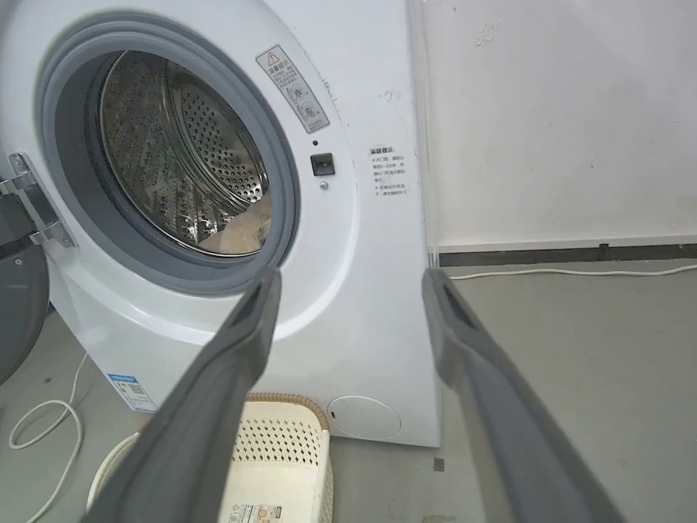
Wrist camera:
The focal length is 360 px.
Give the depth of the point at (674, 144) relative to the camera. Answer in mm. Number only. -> 715
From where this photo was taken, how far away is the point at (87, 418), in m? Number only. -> 0.760
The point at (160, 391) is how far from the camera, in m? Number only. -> 0.641
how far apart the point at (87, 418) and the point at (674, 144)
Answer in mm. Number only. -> 1380
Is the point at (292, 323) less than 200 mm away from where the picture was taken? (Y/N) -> N
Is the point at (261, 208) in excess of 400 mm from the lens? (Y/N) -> Y
